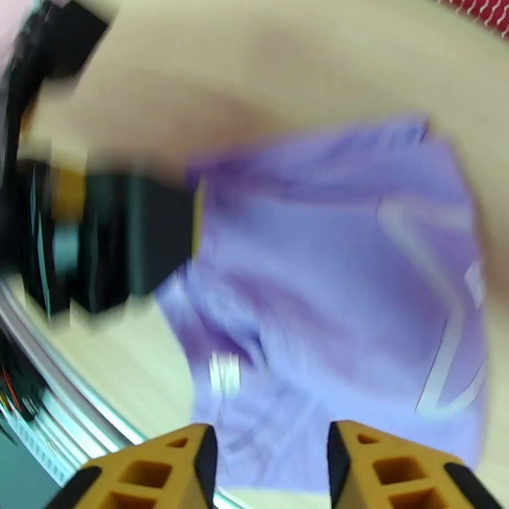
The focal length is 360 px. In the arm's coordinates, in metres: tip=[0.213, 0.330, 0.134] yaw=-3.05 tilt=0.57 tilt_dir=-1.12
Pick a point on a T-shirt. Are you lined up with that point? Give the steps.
T-shirt: at (326, 300)
Going straight down, the gripper lands at: (316, 351)
Error right in the picture ≈ 0.006 m
Error up in the picture ≈ 0.034 m
Picture right, in the arm's axes = (cos(yaw), sin(yaw)) = (cos(-3.05), sin(-3.05)) = (-0.996, -0.091)
Picture up, in the arm's axes = (-sin(yaw), cos(yaw)) = (0.091, -0.996)
Move = error right * picture right + error up * picture up = 0.006 * (-0.996, -0.091) + 0.034 * (0.091, -0.996) = (-0.003, -0.034) m
Goal = tip + move = (0.213, 0.330) + (-0.003, -0.034) = (0.210, 0.296) m
Length of the move = sqrt((-0.003)^2 + (-0.034)^2) = 0.034 m
Lined up (within 0.02 m)? 0.034 >= 0.02, so no
